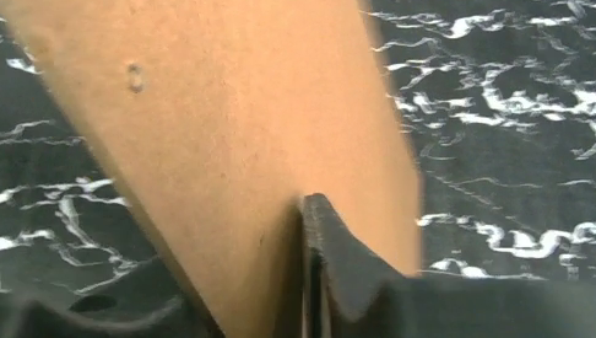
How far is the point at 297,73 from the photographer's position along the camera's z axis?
0.152 metres

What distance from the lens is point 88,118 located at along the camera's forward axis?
0.070 m

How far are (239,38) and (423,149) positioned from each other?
0.375 metres

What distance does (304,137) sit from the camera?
5.92 inches

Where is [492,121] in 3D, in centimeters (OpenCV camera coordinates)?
(18.4, -4.6, 50.0)

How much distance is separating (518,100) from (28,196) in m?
0.438

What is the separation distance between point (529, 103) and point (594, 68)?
0.346 ft

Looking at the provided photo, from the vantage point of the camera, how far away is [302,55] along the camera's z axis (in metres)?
0.159

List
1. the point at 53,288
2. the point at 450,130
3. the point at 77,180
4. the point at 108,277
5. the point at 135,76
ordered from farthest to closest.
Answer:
the point at 450,130 → the point at 77,180 → the point at 108,277 → the point at 53,288 → the point at 135,76

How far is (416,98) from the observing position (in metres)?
0.486

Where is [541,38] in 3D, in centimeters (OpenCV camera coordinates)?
(25.8, -13.8, 55.3)

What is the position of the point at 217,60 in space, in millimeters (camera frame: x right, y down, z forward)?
(-16, -22, 106)

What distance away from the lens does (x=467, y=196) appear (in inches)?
18.36

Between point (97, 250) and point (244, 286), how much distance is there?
4.4 centimetres

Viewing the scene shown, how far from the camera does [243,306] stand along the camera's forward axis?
0.100m

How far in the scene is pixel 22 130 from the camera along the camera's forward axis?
389 millimetres

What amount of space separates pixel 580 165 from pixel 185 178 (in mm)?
511

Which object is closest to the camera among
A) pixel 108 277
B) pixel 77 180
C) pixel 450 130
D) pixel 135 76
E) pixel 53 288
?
pixel 135 76

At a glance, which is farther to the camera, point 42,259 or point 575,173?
point 575,173

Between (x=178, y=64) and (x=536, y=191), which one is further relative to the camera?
(x=536, y=191)

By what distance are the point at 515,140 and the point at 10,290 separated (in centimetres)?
48.5

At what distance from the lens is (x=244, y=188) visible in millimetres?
109

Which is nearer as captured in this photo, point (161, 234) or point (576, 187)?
point (161, 234)
